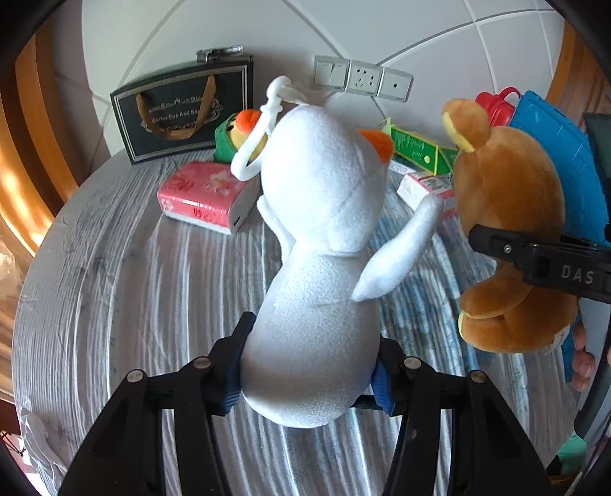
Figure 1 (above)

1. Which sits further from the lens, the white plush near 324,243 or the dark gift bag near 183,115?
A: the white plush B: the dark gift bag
B: the dark gift bag
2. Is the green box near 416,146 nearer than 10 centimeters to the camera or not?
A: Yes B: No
B: No
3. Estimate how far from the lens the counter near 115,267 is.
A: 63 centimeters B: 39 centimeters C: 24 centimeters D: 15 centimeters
C: 24 centimeters
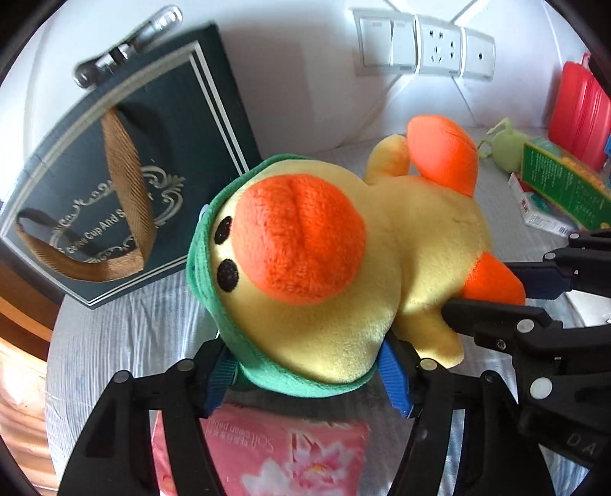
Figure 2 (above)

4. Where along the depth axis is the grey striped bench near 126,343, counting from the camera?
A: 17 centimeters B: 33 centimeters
A: 17 centimeters
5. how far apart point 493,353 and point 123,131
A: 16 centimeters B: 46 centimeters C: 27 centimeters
C: 27 centimeters
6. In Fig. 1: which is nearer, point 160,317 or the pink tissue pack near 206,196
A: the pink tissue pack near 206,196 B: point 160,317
B: point 160,317
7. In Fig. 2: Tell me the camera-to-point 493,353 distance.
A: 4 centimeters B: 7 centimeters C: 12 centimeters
C: 12 centimeters
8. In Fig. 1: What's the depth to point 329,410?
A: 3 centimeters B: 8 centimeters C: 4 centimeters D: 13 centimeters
B: 8 centimeters
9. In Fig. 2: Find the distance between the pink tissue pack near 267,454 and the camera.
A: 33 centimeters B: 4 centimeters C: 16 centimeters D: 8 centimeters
D: 8 centimeters
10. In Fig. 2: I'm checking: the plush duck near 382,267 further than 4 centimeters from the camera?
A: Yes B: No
A: Yes
